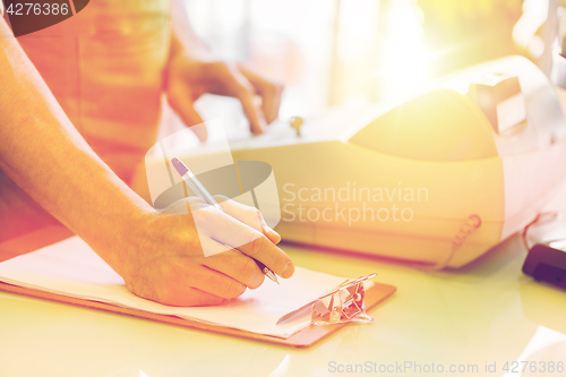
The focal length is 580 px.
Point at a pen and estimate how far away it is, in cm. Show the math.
Location: (211, 202)
Edges: (173, 157), (277, 283)
Size in the image = √((277 − 173)² + (283 − 157)²) = 163 px
Real size ≈ 13.0 cm
Distance from the camera = focal length × real size ÷ size in the image = 580 × 13.0 ÷ 163 = 46.3 cm
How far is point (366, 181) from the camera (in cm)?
52.6
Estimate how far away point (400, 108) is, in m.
0.509
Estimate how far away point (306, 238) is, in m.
0.581
